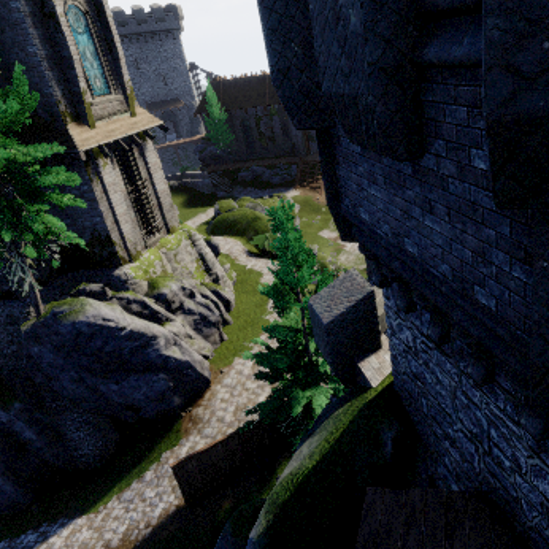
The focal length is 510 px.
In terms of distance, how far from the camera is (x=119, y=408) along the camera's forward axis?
24.2m

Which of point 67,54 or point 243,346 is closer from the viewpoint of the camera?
point 67,54

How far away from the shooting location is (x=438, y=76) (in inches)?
162

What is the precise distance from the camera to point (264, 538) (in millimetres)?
8291

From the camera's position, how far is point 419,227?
5206 millimetres

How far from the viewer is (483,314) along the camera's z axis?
166 inches

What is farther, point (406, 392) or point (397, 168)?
point (406, 392)

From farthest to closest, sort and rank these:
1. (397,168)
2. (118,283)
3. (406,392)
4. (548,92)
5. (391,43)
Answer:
(118,283) > (406,392) > (397,168) > (391,43) > (548,92)

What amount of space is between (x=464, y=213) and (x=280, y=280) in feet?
44.8

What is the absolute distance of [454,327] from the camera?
527 centimetres

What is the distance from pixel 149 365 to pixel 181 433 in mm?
3530

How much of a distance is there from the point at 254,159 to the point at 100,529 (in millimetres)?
50334

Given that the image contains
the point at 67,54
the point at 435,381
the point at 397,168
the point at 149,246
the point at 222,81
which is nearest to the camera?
the point at 397,168

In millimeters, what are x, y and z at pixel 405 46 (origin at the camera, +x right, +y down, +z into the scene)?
(1139, -1933, 4322)

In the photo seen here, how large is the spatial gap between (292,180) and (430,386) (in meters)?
52.2

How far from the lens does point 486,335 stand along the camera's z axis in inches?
178

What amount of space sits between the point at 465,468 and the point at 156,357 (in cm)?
1820

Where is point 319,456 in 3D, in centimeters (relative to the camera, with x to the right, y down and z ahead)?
(84, 326, 888)

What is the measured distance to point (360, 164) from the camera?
6545 millimetres

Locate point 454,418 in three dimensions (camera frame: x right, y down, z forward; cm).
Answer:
(256, 205, 677)

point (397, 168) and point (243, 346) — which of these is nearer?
point (397, 168)

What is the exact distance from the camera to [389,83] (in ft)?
14.4

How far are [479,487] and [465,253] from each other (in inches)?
156
